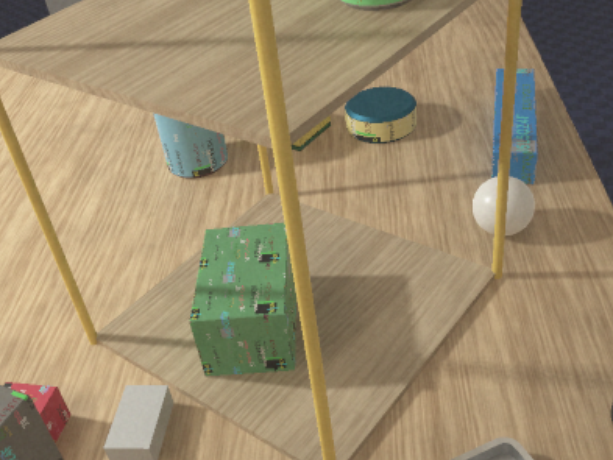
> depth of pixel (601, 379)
Approximately 56.1 cm.
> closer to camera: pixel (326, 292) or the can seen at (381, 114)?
Pretty sure it's pixel (326, 292).
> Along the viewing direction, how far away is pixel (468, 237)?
71.2 cm from the camera.
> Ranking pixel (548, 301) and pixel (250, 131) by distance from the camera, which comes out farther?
Pixel (548, 301) sits farther back.
